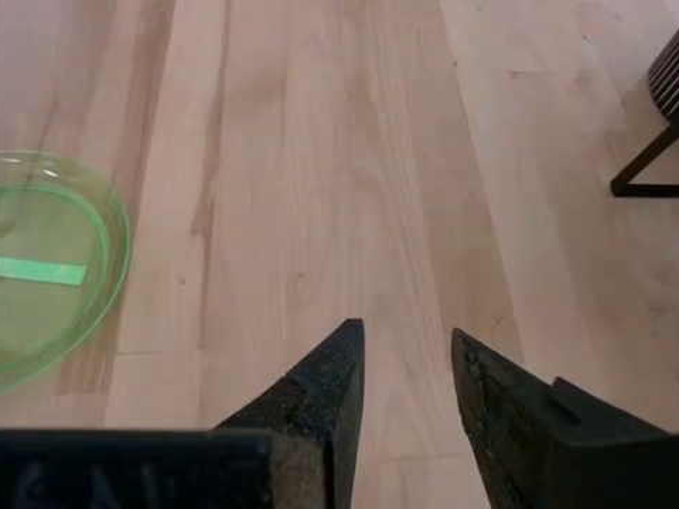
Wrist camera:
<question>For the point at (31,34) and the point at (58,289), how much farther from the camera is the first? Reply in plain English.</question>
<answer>0.091 m farther.</answer>
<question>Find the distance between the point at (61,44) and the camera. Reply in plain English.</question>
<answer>I'd say 0.360 m.</answer>
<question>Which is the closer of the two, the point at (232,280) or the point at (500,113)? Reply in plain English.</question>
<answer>The point at (232,280) is in front.</answer>
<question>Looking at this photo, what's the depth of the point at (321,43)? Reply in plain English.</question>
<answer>Somewhere near 0.380 m.</answer>
